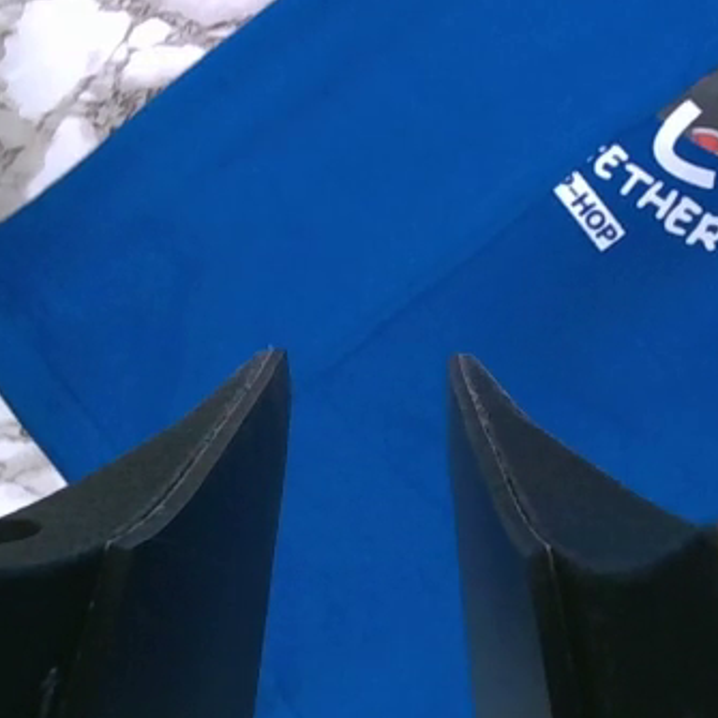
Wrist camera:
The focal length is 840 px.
In the left-right direction, the blue cloth seen at (x=335, y=198) is displaced from the claw by 1.7 centimeters to the left.
